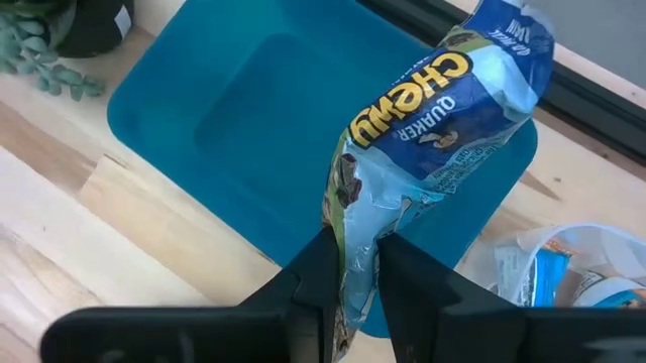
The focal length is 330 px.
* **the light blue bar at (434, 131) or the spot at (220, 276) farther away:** The spot at (220, 276)
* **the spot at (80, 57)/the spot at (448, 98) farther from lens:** The spot at (80, 57)
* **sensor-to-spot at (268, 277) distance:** 21 centimeters
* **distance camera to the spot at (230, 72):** 22 centimeters
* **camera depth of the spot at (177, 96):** 20 centimeters
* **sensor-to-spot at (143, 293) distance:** 22 centimeters
